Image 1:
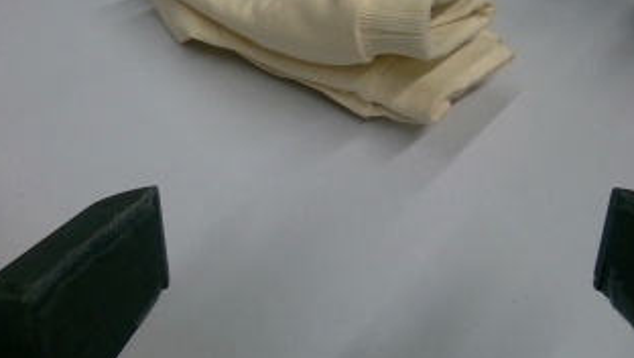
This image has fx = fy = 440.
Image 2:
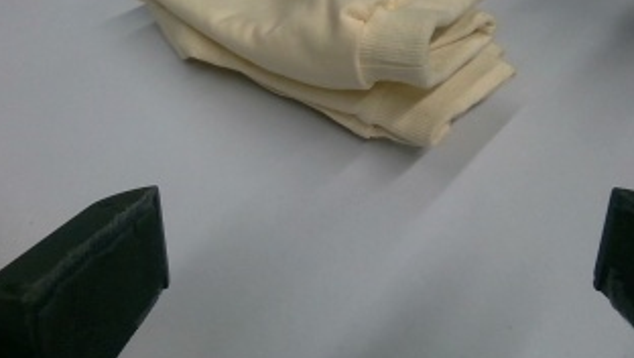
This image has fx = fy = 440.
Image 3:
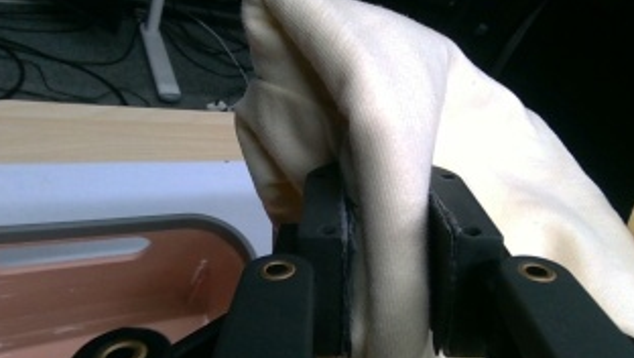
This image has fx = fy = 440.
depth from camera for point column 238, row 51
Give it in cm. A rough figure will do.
181cm
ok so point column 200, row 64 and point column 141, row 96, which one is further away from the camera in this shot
Point column 200, row 64
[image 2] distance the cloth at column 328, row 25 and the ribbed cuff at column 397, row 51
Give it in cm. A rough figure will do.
3cm
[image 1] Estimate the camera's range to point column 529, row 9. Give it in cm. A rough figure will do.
31cm
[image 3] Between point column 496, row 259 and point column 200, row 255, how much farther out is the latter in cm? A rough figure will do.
23cm
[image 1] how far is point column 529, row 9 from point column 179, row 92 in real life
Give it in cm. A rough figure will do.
25cm
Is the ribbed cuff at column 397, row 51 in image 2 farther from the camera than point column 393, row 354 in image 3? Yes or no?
Yes
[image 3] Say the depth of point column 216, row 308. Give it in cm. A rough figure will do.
32cm
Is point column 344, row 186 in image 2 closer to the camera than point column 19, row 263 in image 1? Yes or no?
No
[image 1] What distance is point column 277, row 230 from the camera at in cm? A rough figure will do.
18cm
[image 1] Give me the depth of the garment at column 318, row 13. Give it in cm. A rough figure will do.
18cm
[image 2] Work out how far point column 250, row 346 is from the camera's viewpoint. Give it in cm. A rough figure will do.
17cm
